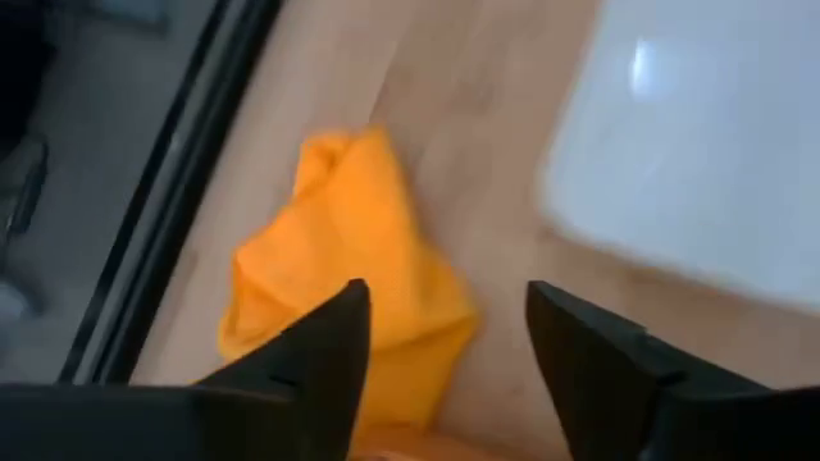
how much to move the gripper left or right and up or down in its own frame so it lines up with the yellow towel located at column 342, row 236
It's 5.2 cm to the left and 2.9 cm down.

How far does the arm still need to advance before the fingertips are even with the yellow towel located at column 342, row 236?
Around 13.3 cm to go.

